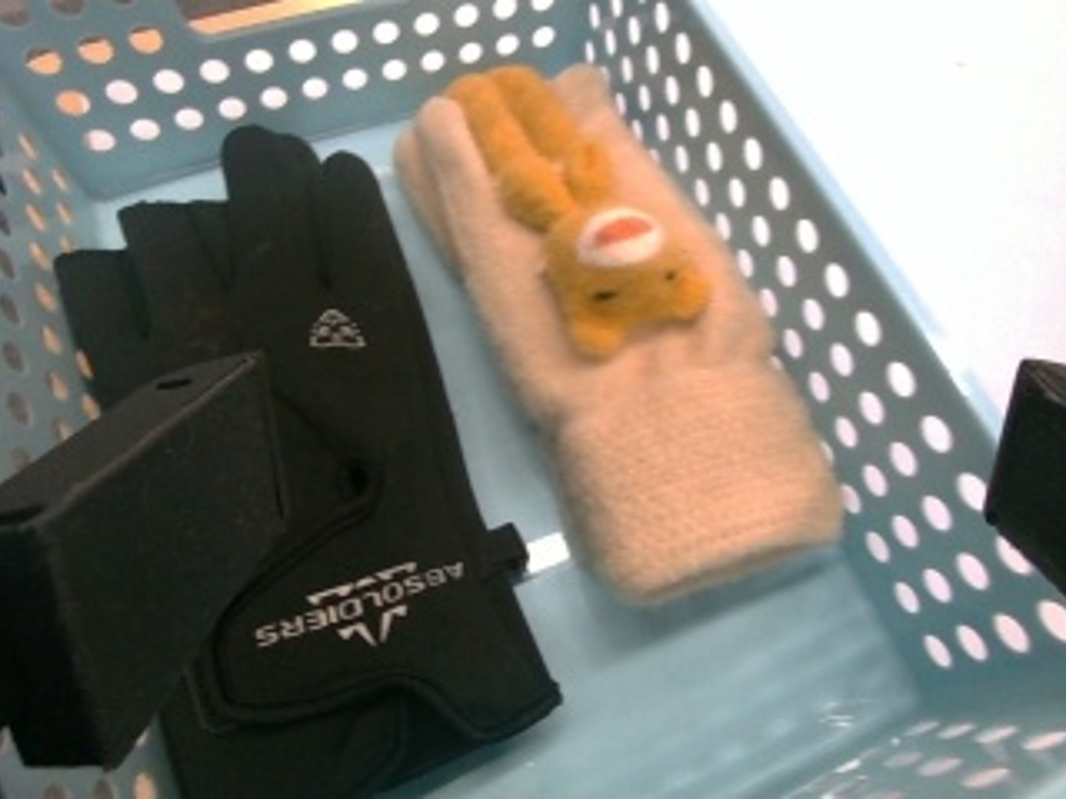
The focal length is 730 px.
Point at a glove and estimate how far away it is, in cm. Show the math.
Position in the image: (661, 401)
Endpoints: (510, 378), (731, 269)
Span in pixels = sqrt((731 - 510)^2 + (378 - 269)^2) = 246 px
Actual span: about 7.0 cm
Distance = focal length * actual span / span in pixels = 730 * 7.0 / 246 = 20.8 cm
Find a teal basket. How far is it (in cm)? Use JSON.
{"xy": [891, 670], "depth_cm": 20.3}
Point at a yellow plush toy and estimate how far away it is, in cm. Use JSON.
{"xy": [627, 281], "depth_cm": 19.0}
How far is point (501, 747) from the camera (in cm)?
18.7
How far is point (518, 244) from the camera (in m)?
0.21
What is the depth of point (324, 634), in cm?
16.6
